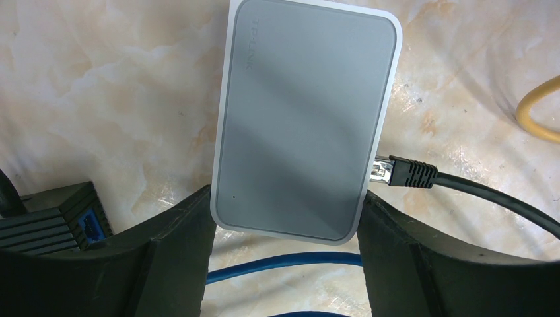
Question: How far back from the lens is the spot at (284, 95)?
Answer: Close to 4.6 in.

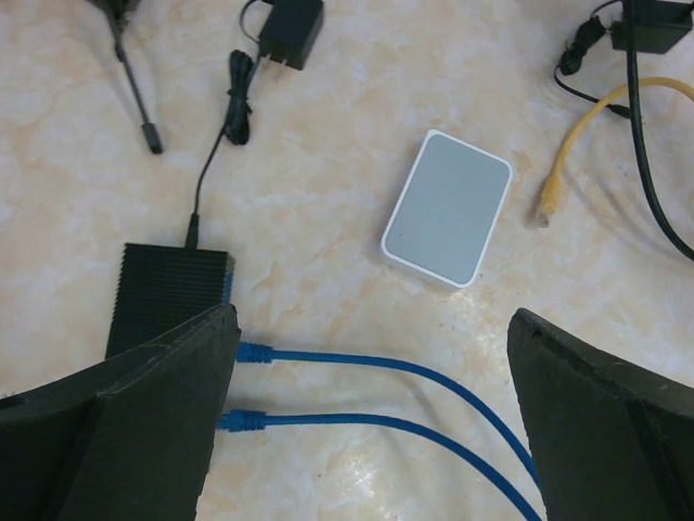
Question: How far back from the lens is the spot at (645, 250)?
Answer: Close to 13.9 in.

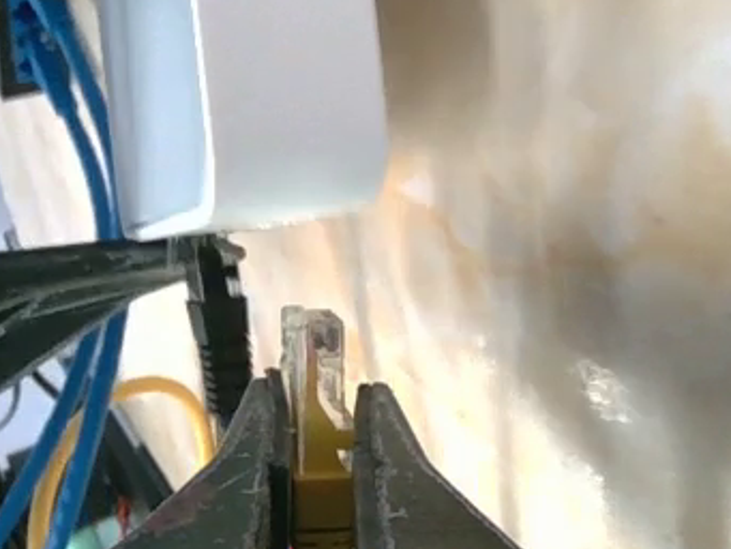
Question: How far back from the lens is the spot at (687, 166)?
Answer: Close to 4.0 in.

